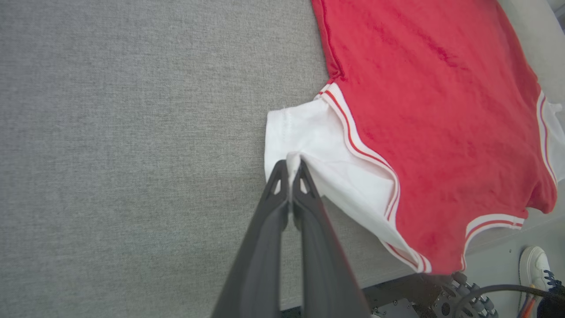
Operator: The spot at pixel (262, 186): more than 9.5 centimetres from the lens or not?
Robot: yes
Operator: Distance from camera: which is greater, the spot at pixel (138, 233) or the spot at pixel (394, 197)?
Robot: spot at pixel (394, 197)
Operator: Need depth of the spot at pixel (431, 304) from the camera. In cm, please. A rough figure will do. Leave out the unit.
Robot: 38
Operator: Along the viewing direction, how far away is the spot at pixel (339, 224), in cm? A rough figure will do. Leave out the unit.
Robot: 18
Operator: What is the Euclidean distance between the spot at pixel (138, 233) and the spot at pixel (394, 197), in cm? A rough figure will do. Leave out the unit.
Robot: 19
